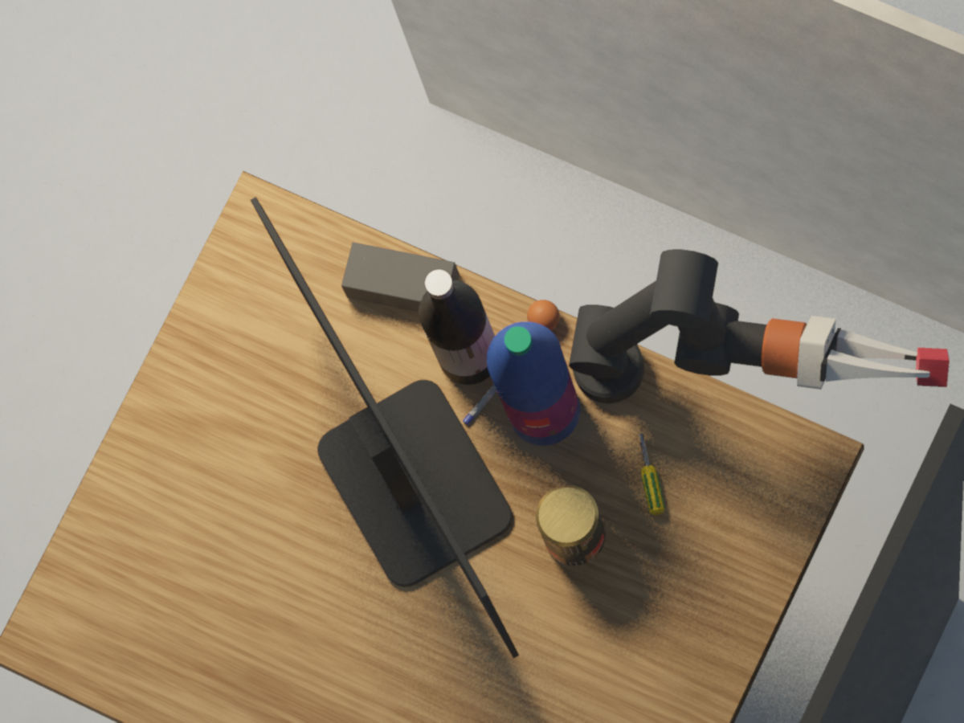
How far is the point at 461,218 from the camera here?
534.2 cm

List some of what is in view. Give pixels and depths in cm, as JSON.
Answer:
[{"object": "box", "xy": [390, 275], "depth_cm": 456.8}, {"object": "ball", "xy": [544, 313], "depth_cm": 454.5}]

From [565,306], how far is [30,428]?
0.778 meters

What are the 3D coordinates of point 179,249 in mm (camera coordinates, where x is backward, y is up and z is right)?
(-5378, 160, -433)

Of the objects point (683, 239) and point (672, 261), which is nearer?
point (672, 261)

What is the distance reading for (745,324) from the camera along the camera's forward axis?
4322mm

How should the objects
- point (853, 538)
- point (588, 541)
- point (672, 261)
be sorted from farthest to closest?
point (853, 538)
point (588, 541)
point (672, 261)

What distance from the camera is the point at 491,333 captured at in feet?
14.719

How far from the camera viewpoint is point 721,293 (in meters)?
5.269

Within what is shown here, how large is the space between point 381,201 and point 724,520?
3.480ft

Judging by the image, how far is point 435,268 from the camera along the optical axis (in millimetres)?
4564

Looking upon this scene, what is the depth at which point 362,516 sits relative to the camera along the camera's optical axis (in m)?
4.532

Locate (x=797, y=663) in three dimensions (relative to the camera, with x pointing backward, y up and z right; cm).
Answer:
(-511.4, -41.0, 42.9)

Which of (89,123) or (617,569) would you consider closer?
(617,569)

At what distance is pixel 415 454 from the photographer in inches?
178.95

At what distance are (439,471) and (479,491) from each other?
0.056m

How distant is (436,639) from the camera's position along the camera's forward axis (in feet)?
14.732

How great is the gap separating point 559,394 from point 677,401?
0.216 m
